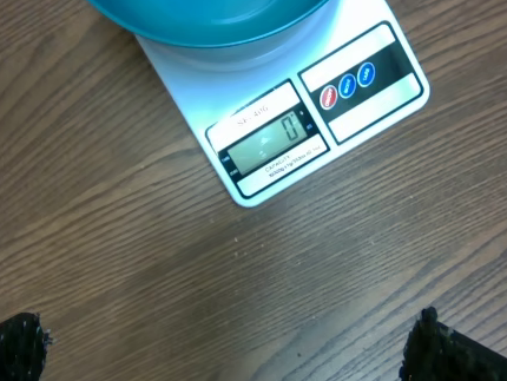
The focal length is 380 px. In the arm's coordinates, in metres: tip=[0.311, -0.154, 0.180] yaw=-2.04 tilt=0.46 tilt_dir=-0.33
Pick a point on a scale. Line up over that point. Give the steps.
Scale: at (285, 98)
Where the gripper would land: (246, 246)
Error right in the image ≈ 0.026 m
Error up in the image ≈ 0.102 m
Image right, in the arm's axes = (cos(yaw), sin(yaw)) = (cos(-2.04), sin(-2.04)) = (-0.452, -0.892)
Image up, in the arm's axes = (-sin(yaw), cos(yaw)) = (0.892, -0.452)
Move = error right × image right + error up × image up = 0.026 × (-0.452, -0.892) + 0.102 × (0.892, -0.452) = (0.079, -0.069) m
New position = tip + move = (0.311, -0.154) + (0.079, -0.069) = (0.390, -0.223) m
Distance to move = √(0.079² + (-0.069)²) = 0.105 m
Lined up before moving (within 0.02 m)? 0.105 ≥ 0.02, so no
